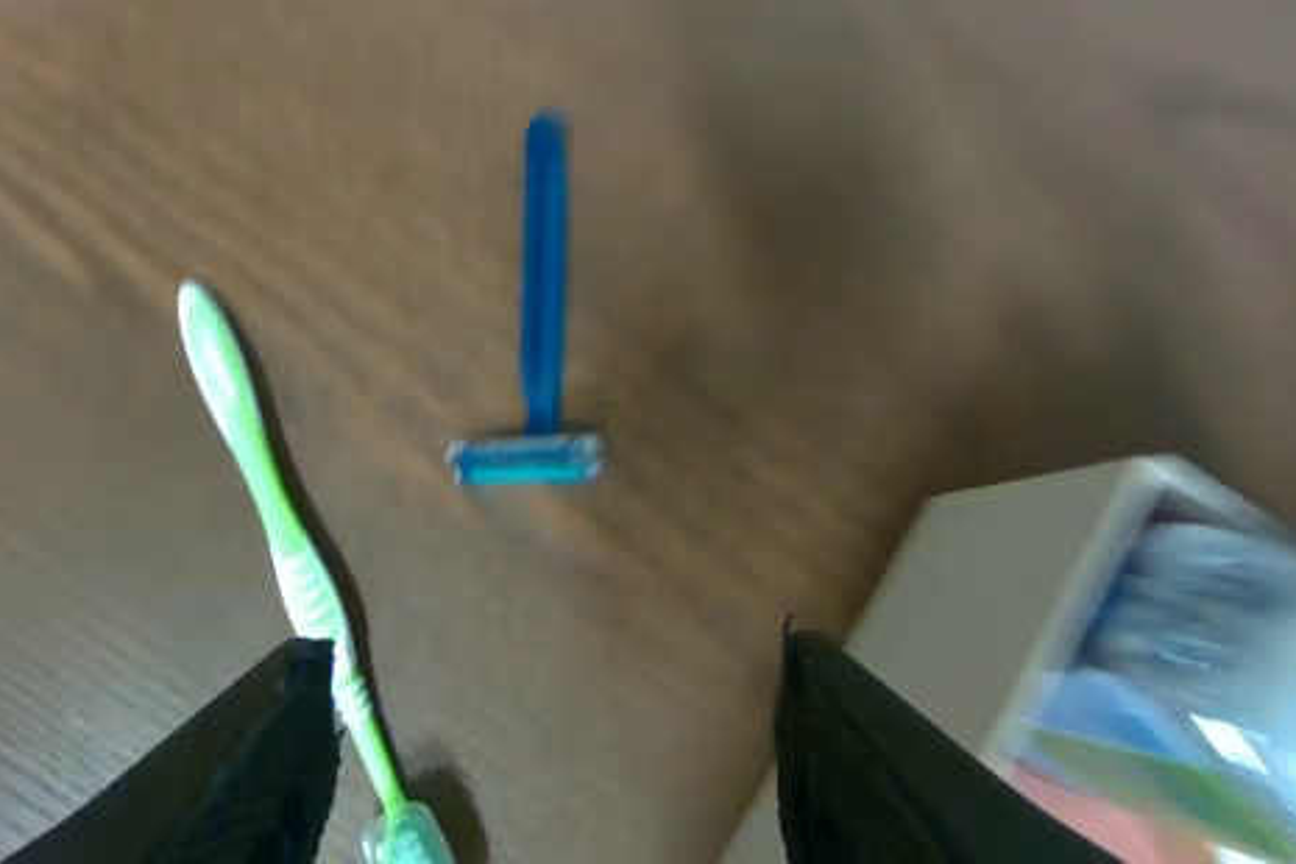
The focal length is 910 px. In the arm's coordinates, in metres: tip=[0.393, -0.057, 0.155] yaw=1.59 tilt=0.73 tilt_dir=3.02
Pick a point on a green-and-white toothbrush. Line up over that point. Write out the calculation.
Green-and-white toothbrush: pixel (277, 530)
Where the gripper would land: (459, 637)
Error right in the image ≈ -0.049 m
Error up in the image ≈ 0.027 m
Image right, in the arm's axes = (cos(yaw), sin(yaw)) = (cos(1.59), sin(1.59)) = (-0.019, 1.000)
Image up, in the arm's axes = (-sin(yaw), cos(yaw)) = (-1.000, -0.019)
Move = error right × image right + error up × image up = -0.049 × (-0.019, 1.000) + 0.027 × (-1.000, -0.019) = (-0.026, -0.050) m
New position = tip + move = (0.393, -0.057) + (-0.026, -0.050) = (0.367, -0.107) m
Distance to move = √((-0.026)² + (-0.050)²) = 0.056 m
Lined up already (within 0.02 m)? 0.056 ≥ 0.02, so no
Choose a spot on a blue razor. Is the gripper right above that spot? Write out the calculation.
Blue razor: pixel (542, 280)
Where the gripper would land: (459, 637)
Error right in the image ≈ 0.021 m
Error up in the image ≈ 0.104 m
Image right, in the arm's axes = (cos(yaw), sin(yaw)) = (cos(1.59), sin(1.59)) = (-0.019, 1.000)
Image up, in the arm's axes = (-sin(yaw), cos(yaw)) = (-1.000, -0.019)
Move = error right × image right + error up × image up = 0.021 × (-0.019, 1.000) + 0.104 × (-1.000, -0.019) = (-0.104, 0.019) m
New position = tip + move = (0.393, -0.057) + (-0.104, 0.019) = (0.289, -0.038) m
Distance to move = √((-0.104)² + 0.019²) = 0.106 m
Lined up (within 0.02 m)? 0.106 ≥ 0.02, so no
